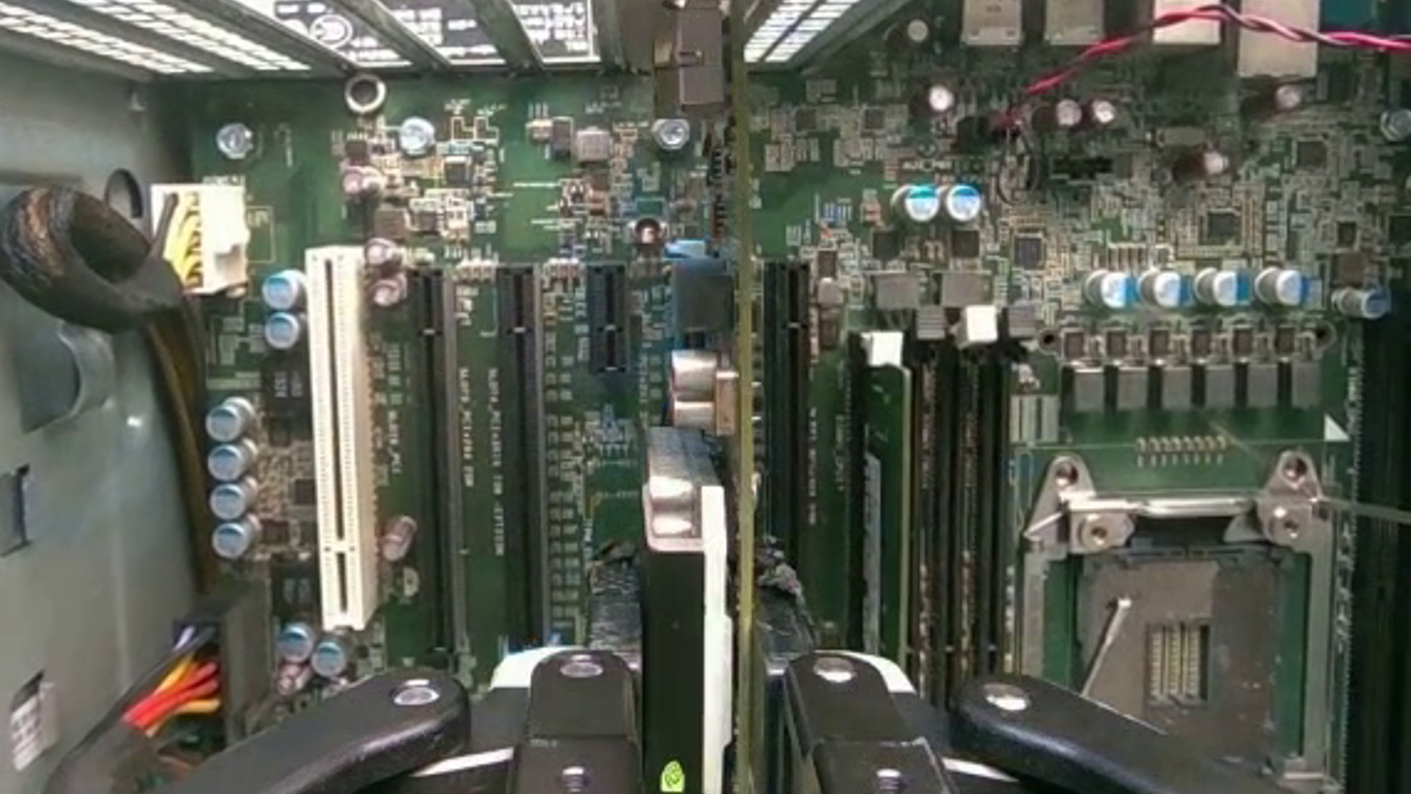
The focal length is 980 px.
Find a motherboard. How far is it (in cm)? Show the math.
Pixel: (1057, 321)
Edges: (209, 300), (1356, 416)
Apparent size = √((1356 - 209)² + (416 - 300)²) = 1153 px
True size ≈ 27.4 cm
Distance = focal length · true size / apparent size = 980 · 27.4 / 1153 = 23.3 cm
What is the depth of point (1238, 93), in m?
0.23
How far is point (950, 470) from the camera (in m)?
0.23
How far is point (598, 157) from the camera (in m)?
0.22
